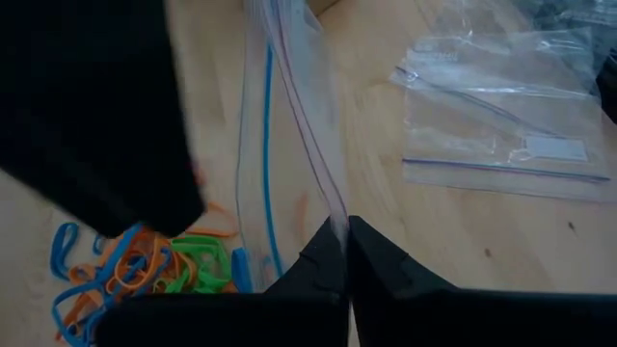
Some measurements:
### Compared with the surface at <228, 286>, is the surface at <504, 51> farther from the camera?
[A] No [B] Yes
B

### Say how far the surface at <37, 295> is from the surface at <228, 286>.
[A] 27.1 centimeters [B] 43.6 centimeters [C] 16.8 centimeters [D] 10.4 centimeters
C

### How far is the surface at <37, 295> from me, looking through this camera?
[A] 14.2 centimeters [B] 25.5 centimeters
B

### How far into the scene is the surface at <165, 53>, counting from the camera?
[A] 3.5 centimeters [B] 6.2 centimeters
B

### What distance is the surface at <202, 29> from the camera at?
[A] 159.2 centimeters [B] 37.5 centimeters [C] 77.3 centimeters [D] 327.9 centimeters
B

